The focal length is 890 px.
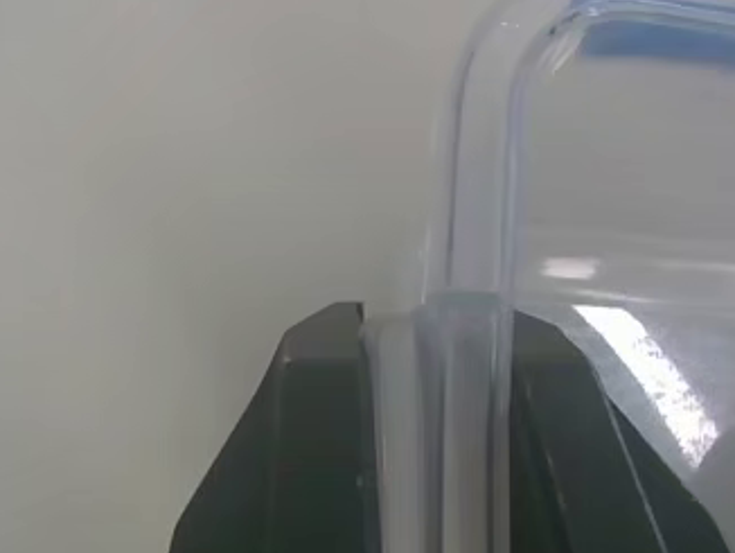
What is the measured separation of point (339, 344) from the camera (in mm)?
81

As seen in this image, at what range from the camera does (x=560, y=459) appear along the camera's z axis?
69 mm

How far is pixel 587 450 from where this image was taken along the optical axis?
70 mm

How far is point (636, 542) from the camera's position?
0.207ft

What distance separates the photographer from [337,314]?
8.8 cm

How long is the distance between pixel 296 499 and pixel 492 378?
26 millimetres

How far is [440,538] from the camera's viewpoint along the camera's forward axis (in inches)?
3.07

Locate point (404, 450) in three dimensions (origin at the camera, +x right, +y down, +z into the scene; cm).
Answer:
(0.3, 1.6, 8.3)

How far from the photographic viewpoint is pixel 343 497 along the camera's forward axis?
0.064 metres

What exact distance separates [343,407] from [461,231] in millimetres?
29

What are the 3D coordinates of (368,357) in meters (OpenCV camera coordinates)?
(0.000, 0.007, 0.081)

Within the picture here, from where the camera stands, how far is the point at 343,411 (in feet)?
0.239

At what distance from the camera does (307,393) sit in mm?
75

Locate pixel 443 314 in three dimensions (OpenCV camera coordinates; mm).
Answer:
(7, 4, 89)
